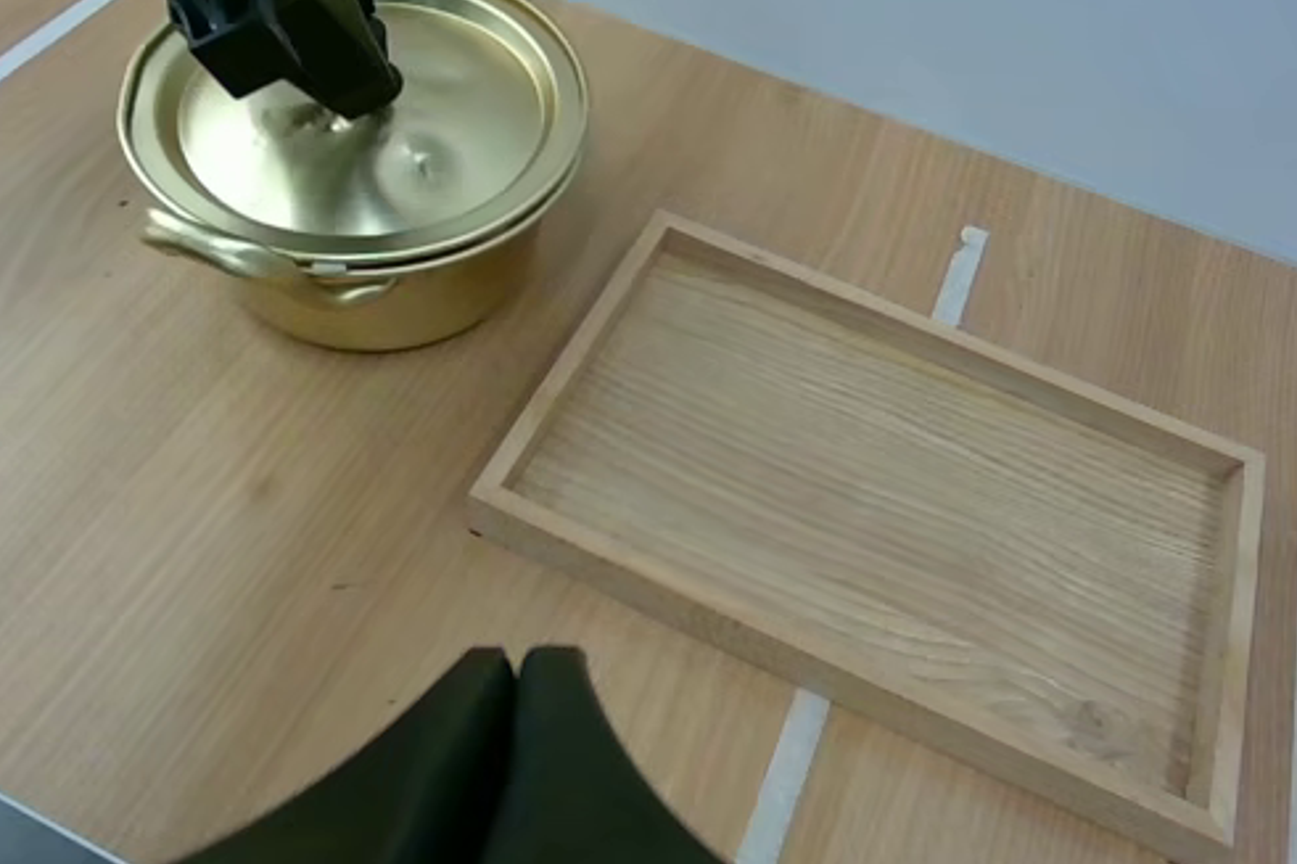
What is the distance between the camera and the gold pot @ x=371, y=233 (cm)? approximately 34.3 cm
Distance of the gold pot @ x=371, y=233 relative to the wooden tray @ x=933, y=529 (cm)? approximately 22.5 cm
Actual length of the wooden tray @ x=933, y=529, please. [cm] approximately 25.7 cm
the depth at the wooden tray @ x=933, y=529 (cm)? approximately 37.4 cm
